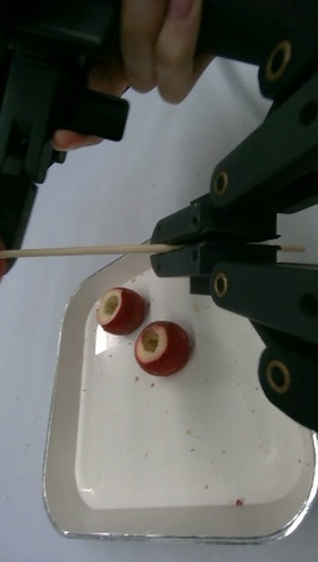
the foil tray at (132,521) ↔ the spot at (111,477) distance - 0.03 m.
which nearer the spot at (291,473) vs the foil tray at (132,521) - The spot at (291,473).
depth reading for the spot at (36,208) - 0.44 m.
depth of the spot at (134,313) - 0.18 m.
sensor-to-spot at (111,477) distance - 0.15 m.
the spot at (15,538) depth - 0.18 m.
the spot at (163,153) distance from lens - 0.27 m.
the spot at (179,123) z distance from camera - 0.27 m.
